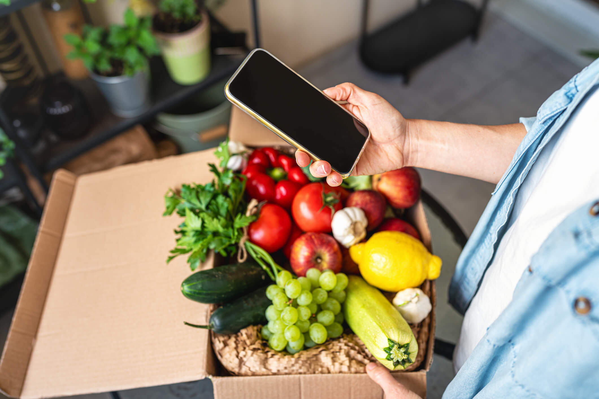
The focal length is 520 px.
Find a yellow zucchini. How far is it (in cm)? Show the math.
Position in the image: (379, 324)
Edges: (348, 276), (408, 365)
Size in the image = sqrt((408 - 348)^2 + (365 - 276)^2) = 107 px
Actual size: about 10.8 cm
Distance from the camera = focal length * actual size / size in the image = 520 * 10.8 / 107 = 52.5 cm
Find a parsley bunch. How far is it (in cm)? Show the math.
Position in the image: (215, 217)
Edges: (209, 163), (272, 279)
Size in the image = sqrt((272 - 209)^2 + (279 - 163)^2) = 132 px
Actual size: about 15.1 cm
Distance from the camera = focal length * actual size / size in the image = 520 * 15.1 / 132 = 59.5 cm
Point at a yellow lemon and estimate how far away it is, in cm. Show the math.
Position in the image: (395, 261)
Edges: (349, 253), (440, 268)
Size in the image = sqrt((440 - 349)^2 + (268 - 253)^2) = 92 px
Actual size: about 9.9 cm
Distance from the camera = focal length * actual size / size in the image = 520 * 9.9 / 92 = 56.0 cm
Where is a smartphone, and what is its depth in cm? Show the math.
Position in the image: (297, 111)
Edges: (238, 68), (360, 155)
Size in the image = sqrt((360 - 238)^2 + (155 - 68)^2) = 150 px
Actual size: about 15.6 cm
Distance from the camera = focal length * actual size / size in the image = 520 * 15.6 / 150 = 54.1 cm
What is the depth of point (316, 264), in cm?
58.1
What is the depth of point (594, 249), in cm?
34.9
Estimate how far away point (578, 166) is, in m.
0.402
